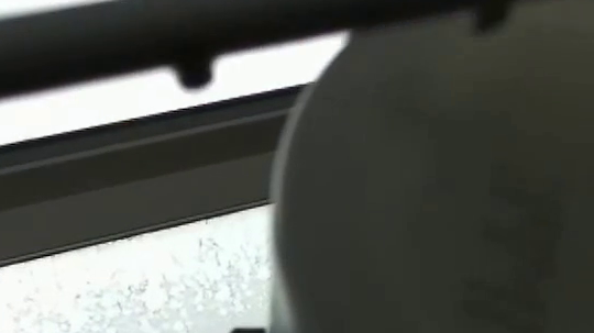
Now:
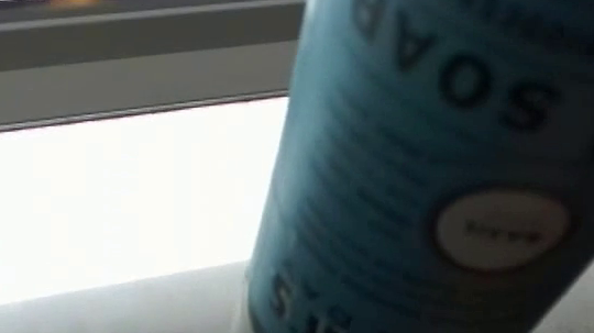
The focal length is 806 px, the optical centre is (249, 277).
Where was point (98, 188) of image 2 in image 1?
[158, 293]
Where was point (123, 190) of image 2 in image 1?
[182, 293]
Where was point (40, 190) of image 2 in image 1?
[104, 300]
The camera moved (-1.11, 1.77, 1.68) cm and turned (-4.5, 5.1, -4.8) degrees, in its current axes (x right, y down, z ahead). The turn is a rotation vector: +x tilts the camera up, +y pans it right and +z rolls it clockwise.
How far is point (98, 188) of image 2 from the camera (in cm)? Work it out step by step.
Match in image 1: (158, 293)
Lens distortion: small
Without the rotation = (158, 293) rotated by (4.5, -5.1, 4.8) degrees = (86, 219)
Disparity in y = 219 − 188 = 31 px
Pixels from centre = 219 − 277 = -58 px
Depth = (focal length × move down − pixels from centre × move ahead) / disparity = (806 × 1.77 − (-58) × 1.68) / 31 = (1426.62 − (-97.44)) / 31 = 1524.06 / 31 = 49.2 cm
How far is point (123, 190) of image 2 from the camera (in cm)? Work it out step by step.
Match in image 1: (182, 293)
Lens distortion: small
Without the rotation = (182, 293) rotated by (4.5, -5.1, 4.8) degrees = (110, 221)
Disparity in y = 221 − 190 = 31 px
Pixels from centre = 221 − 277 = -56 px
Depth = (focal length × move down − pixels from centre × move ahead) / disparity = (806 × 1.77 − (-56) × 1.68) / 31 = (1426.62 − (-94.08)) / 31 = 1520.7 / 31 = 49.1 cm
